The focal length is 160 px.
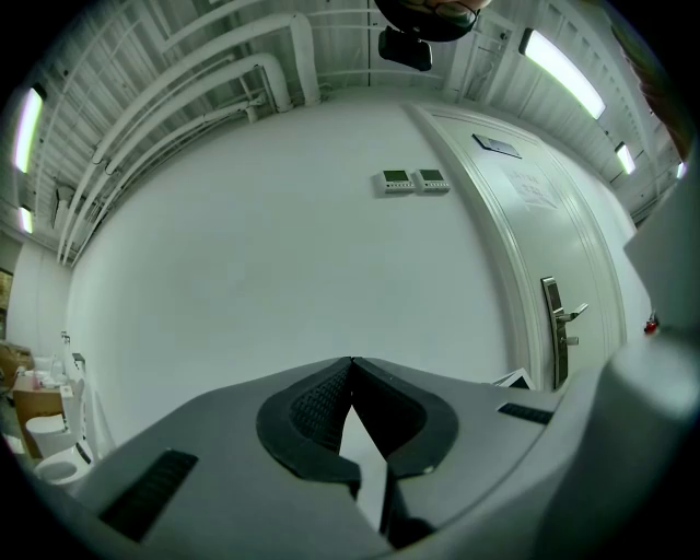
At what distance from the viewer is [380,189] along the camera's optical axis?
1.395 ft

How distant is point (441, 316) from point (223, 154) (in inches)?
42.78

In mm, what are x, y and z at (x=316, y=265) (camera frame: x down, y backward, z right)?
(-29, -366, -76)

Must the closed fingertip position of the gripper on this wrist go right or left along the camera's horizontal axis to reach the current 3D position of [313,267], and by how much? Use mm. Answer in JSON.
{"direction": "left", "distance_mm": 91}

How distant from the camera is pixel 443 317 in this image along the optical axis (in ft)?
1.042

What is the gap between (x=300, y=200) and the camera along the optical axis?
1.403ft

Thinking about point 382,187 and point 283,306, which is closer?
point 283,306

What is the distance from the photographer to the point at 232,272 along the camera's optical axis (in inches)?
14.77

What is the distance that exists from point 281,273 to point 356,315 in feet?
0.635

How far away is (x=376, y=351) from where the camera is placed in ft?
1.005

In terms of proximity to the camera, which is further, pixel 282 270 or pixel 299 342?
pixel 282 270

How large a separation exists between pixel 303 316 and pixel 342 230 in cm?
21.9

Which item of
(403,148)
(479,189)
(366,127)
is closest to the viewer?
(479,189)

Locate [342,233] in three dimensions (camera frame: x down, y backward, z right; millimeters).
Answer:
(-107, -386, -18)

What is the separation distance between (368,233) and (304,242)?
0.503ft

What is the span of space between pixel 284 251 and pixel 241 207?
0.816 feet

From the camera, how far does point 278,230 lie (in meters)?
0.402

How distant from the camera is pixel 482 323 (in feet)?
1.012

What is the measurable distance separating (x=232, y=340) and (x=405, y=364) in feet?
1.262

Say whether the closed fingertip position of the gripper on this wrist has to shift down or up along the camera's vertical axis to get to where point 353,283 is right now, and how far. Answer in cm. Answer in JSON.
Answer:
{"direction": "up", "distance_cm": 4.1}

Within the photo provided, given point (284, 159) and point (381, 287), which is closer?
point (381, 287)

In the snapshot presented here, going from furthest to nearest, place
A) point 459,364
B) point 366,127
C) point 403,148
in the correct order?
point 366,127, point 403,148, point 459,364

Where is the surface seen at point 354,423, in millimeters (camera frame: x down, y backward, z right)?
(287, -263, 9)

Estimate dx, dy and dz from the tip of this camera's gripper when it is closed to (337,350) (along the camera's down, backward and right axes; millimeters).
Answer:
(90, -201, -33)

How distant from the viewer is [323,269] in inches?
14.25

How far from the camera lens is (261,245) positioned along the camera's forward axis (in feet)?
1.286

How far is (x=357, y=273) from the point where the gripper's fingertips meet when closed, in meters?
0.253
